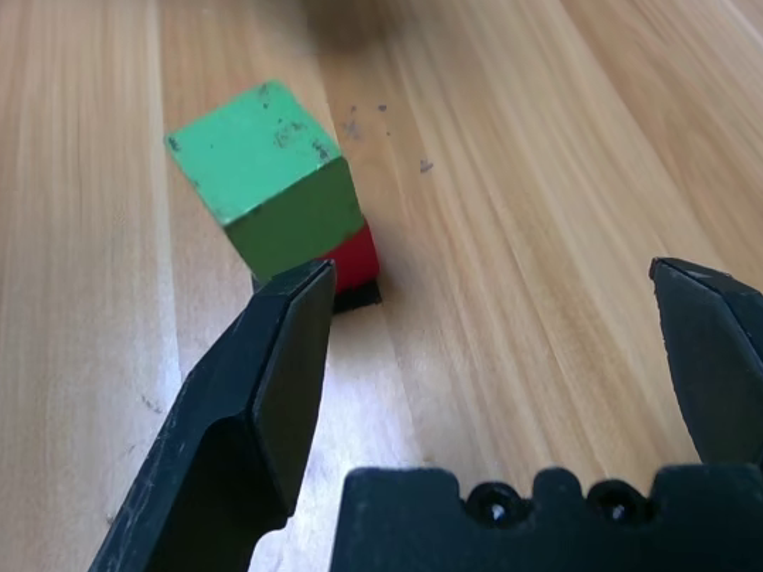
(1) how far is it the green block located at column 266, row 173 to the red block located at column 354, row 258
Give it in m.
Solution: The distance is about 0.055 metres.
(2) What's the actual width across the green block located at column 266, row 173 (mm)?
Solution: I'd estimate 39 millimetres.
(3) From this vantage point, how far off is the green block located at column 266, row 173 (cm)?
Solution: Approximately 15.5 centimetres.
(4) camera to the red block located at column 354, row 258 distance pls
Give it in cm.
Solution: Roughly 20.2 centimetres from the viewpoint.
